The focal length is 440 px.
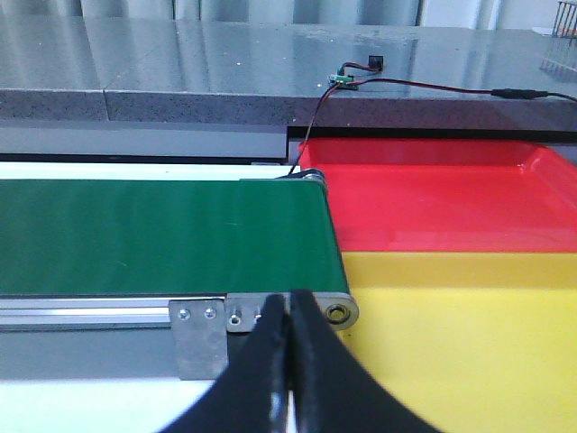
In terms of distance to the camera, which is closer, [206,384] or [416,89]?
[206,384]

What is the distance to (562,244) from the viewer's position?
437 millimetres

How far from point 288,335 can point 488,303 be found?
32.2cm

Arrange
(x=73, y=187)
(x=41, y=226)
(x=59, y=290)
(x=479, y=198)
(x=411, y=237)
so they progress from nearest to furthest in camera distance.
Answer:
(x=59, y=290), (x=41, y=226), (x=73, y=187), (x=411, y=237), (x=479, y=198)

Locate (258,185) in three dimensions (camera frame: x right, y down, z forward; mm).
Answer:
(-24, -18, 389)

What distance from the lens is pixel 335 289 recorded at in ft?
0.898

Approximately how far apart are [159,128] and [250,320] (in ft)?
1.210

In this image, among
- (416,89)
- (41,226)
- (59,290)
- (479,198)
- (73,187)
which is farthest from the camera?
(416,89)

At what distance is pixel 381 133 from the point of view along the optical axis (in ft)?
1.905

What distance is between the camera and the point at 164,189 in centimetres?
37.7

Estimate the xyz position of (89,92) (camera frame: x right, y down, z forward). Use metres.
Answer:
(-0.232, -0.134, 0.529)

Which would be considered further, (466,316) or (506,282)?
(506,282)

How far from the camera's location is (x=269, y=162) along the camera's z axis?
1.965 ft

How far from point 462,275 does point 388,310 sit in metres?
0.075

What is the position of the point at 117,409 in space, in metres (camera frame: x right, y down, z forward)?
(-0.104, 0.125, 0.277)

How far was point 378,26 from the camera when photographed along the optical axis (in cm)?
105.2

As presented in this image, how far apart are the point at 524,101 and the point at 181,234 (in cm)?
44.8

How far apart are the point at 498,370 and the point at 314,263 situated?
147mm

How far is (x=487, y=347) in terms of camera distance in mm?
323

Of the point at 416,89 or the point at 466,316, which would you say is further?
the point at 416,89

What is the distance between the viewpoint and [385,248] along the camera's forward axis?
1.221ft

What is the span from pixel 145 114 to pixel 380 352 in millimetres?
394

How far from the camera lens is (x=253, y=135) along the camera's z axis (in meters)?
0.576
